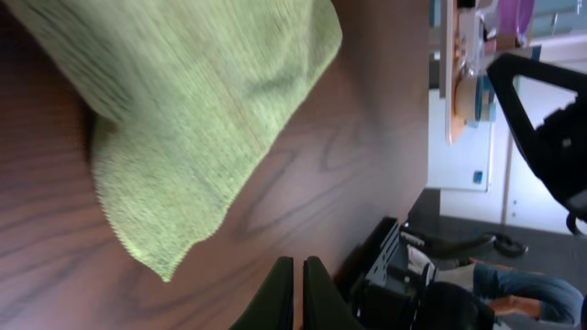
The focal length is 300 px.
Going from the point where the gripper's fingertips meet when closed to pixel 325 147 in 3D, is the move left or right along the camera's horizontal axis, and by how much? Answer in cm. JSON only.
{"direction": "right", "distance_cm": 3.5}

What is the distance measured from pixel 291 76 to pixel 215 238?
6.01 inches

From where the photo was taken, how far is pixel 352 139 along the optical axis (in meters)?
0.408

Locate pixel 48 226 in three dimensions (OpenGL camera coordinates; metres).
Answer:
(-0.115, -0.029, -0.137)

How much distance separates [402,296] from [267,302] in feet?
1.195

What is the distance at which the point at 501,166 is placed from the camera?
3067 millimetres

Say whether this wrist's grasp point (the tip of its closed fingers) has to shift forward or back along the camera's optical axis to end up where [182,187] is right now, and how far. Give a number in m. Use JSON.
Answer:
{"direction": "forward", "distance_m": 0.091}

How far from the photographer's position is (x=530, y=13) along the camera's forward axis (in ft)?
4.759

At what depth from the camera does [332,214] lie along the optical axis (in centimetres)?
37.6

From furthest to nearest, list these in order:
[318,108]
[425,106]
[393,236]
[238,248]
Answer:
[425,106] → [393,236] → [318,108] → [238,248]

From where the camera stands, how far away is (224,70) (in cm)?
20.6

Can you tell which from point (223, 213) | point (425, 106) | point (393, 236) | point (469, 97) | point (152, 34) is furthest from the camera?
point (469, 97)

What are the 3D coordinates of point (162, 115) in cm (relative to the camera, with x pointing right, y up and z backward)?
(-7.9, 2.9, -17.6)

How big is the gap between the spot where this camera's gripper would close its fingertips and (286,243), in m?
0.208

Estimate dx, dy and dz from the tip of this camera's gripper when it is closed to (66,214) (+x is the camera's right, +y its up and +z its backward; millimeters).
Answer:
(-110, 10, -47)

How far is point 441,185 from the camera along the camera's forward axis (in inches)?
133.51

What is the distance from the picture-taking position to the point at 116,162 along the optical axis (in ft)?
0.515

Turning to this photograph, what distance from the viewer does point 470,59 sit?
3.492ft

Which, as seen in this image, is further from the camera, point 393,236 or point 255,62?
point 393,236

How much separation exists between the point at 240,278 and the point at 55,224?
0.472 ft

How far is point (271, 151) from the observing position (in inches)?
10.48

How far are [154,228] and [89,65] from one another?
0.093 m

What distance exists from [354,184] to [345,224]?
0.058 meters

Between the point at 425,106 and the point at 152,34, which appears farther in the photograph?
the point at 425,106

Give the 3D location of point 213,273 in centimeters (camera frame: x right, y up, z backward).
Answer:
(-6.2, -8.1, -22.2)

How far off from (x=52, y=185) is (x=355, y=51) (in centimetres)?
35.9

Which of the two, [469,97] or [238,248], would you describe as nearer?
[238,248]
